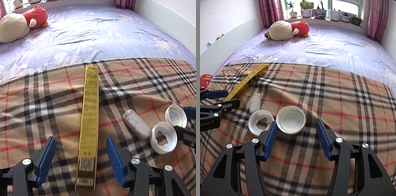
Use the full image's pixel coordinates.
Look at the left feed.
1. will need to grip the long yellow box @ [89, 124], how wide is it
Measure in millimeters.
Just about 18 mm.
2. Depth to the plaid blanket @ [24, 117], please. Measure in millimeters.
I'd say 142 mm.
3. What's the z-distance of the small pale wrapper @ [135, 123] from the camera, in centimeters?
The camera is 12.8 cm from the small pale wrapper @ [135, 123].
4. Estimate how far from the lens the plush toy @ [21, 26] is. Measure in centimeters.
I'd estimate 66.2 cm.
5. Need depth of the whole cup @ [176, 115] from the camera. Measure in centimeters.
It's 13.0 cm away.
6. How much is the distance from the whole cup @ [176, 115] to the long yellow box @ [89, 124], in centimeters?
Approximately 13.0 cm.
